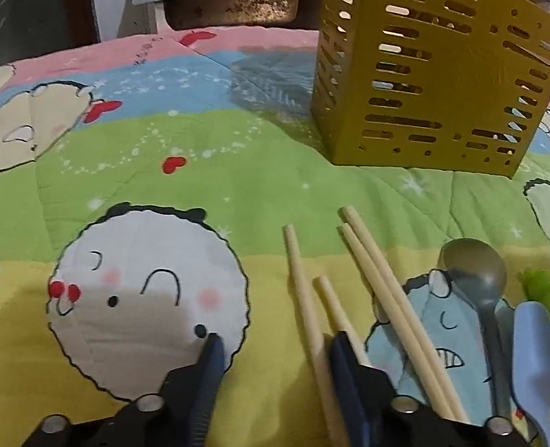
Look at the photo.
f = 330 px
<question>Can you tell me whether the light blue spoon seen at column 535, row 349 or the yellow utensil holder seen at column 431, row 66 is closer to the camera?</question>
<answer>The light blue spoon sits closer.</answer>
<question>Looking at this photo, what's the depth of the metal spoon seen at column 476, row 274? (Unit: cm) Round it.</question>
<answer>Close to 14 cm.</answer>
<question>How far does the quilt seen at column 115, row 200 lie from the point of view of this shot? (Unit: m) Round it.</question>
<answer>Looks like 0.16 m.</answer>
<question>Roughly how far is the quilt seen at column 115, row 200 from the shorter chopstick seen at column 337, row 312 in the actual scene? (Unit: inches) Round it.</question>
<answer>approx 5 in</answer>
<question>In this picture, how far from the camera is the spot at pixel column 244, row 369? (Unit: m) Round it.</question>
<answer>Somewhere near 0.11 m.</answer>
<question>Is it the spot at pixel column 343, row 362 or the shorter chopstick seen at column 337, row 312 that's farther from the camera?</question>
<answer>The farther one is the shorter chopstick seen at column 337, row 312.</answer>
